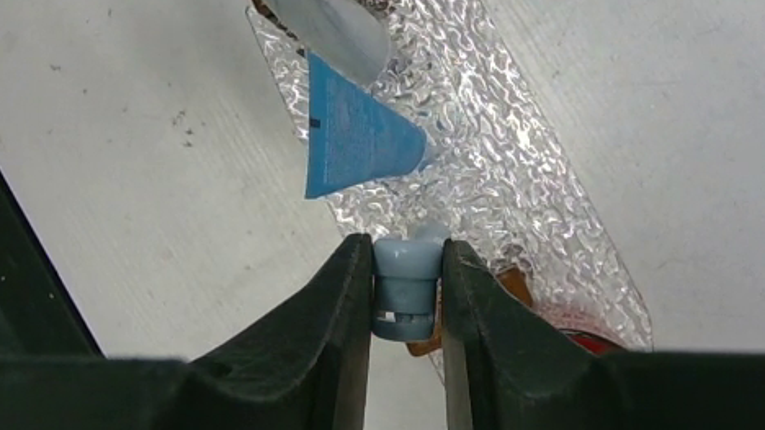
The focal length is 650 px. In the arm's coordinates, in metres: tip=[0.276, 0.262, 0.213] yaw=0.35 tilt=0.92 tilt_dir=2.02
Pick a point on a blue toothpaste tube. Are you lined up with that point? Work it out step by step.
Blue toothpaste tube: at (362, 143)
Spot straight below the gripper: (405, 253)
Gap right in the picture ≈ -0.028 m
Gap up in the picture ≈ 0.034 m
Picture right, in the arm's axes = (cos(yaw), sin(yaw)) = (cos(0.35), sin(0.35)) = (0.939, 0.343)
Picture up, in the arm's axes = (-sin(yaw), cos(yaw)) = (-0.343, 0.939)
Move = gap right · picture right + gap up · picture up = -0.028 · (0.939, 0.343) + 0.034 · (-0.343, 0.939) = (-0.038, 0.022) m
Goal = tip + move = (0.276, 0.262) + (-0.038, 0.022) = (0.238, 0.284) m
Length of the move = √((-0.038)² + 0.022²) = 0.044 m
Lined up (within 0.02 m)? 0.044 ≥ 0.02, so no
